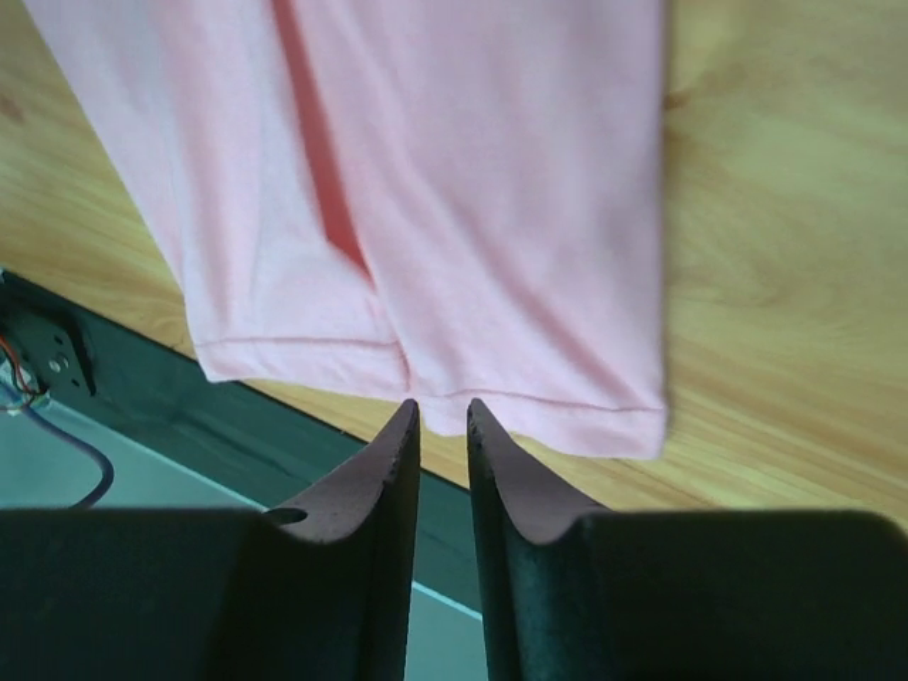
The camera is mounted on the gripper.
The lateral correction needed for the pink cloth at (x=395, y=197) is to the left.
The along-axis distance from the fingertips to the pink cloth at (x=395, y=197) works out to 3.1 in.
